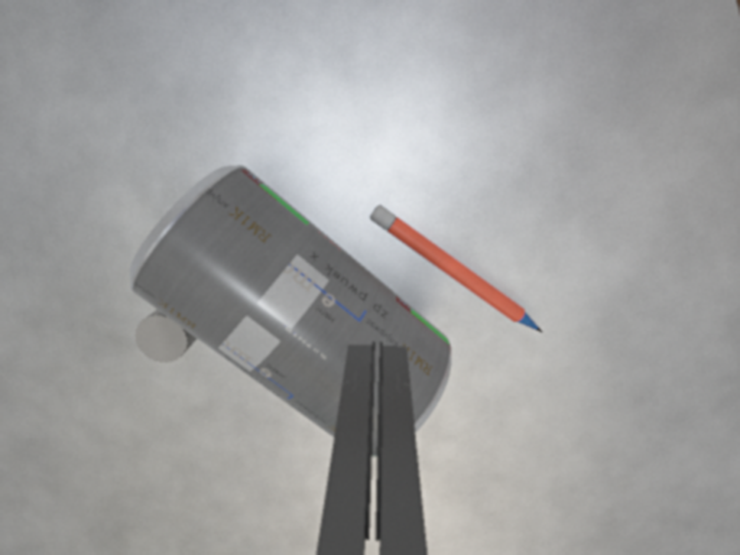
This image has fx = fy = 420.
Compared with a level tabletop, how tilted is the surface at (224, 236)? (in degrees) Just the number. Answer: 31
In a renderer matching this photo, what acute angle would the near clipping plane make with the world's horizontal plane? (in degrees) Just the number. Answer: 17
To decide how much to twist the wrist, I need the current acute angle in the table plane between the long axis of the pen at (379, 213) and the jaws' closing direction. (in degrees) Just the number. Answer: 35
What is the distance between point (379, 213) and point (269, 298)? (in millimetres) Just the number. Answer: 71
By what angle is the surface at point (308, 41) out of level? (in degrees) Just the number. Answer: 0
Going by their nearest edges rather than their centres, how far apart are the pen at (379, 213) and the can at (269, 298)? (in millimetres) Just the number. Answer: 21
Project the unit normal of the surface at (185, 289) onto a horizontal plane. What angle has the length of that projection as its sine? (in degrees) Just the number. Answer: 10
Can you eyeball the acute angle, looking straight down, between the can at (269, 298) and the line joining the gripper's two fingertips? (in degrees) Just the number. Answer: 40
